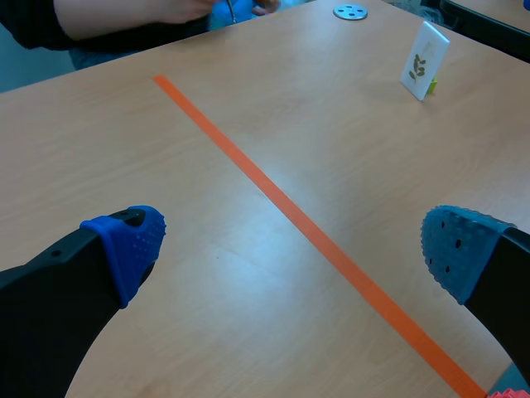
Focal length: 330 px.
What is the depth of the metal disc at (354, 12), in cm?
70.9
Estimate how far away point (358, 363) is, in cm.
27.5
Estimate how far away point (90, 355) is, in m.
0.272
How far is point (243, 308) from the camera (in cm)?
30.1
